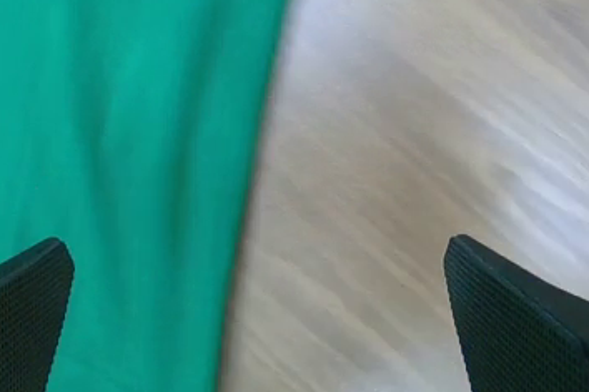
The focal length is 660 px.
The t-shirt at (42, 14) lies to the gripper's left.
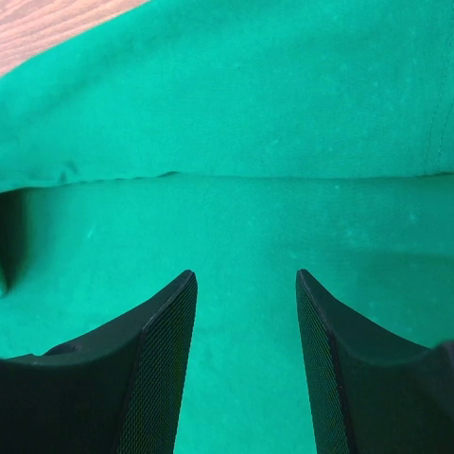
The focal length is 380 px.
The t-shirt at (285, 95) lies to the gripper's right.
